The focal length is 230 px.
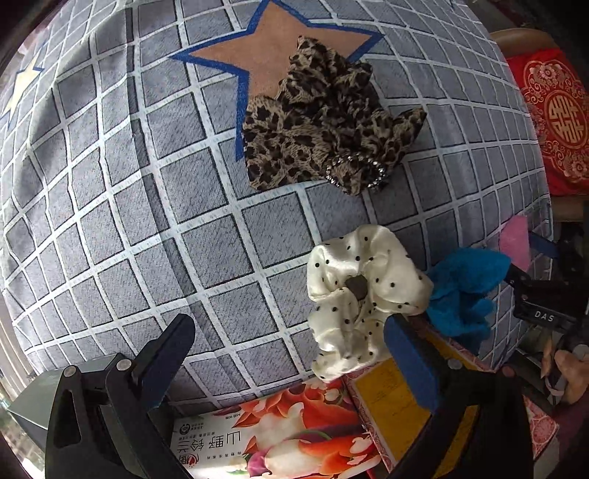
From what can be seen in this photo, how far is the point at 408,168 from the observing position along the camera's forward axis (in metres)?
0.131

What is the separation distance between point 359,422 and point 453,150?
0.665 feet

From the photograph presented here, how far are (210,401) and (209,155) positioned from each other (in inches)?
7.05

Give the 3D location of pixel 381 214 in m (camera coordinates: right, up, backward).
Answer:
(0.059, 0.023, -0.134)

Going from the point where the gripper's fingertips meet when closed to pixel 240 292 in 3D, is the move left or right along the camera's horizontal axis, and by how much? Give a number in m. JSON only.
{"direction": "left", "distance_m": 0.029}

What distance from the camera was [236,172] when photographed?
0.120 meters

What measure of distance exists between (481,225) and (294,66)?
0.634 ft

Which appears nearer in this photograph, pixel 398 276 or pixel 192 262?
pixel 398 276

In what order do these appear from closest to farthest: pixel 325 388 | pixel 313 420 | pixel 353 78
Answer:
pixel 353 78
pixel 313 420
pixel 325 388

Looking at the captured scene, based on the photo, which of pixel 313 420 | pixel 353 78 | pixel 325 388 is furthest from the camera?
pixel 325 388

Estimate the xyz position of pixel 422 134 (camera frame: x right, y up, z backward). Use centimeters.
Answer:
(9.7, 8.5, -12.7)

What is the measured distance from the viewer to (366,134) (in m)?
0.101

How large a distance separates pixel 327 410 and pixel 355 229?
0.110 m

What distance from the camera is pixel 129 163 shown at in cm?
10.8

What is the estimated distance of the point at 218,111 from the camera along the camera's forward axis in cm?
11.1

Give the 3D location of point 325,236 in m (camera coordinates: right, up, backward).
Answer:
(0.021, 0.009, -0.132)

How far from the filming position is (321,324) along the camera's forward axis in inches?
4.33

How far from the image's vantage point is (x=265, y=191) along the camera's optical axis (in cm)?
12.4

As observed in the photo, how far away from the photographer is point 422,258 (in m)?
0.143

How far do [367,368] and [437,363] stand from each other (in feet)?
0.272

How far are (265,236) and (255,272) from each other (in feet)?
0.071

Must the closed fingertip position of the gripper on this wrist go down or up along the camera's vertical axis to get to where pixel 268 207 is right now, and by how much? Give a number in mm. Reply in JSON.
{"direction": "up", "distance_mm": 59}

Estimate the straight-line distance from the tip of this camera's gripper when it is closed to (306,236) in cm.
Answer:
4.5

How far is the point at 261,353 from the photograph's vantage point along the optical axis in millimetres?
141

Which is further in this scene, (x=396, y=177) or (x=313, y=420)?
(x=396, y=177)

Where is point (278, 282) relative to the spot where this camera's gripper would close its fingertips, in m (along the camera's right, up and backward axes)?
(-0.006, 0.016, -0.003)
